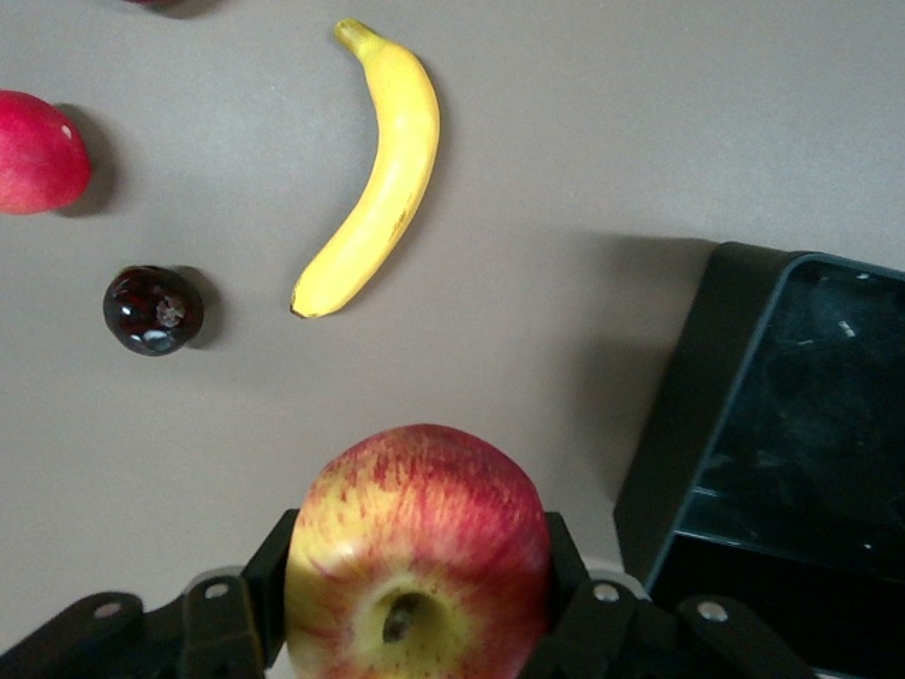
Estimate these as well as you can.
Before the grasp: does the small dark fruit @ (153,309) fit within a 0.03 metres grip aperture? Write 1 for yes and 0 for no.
0
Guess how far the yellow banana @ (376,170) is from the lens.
33.6 centimetres
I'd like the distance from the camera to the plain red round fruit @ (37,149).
32.9 centimetres
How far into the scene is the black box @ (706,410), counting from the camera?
29.4 centimetres
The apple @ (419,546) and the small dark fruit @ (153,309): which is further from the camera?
the small dark fruit
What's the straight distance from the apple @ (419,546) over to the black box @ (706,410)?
22.3 centimetres
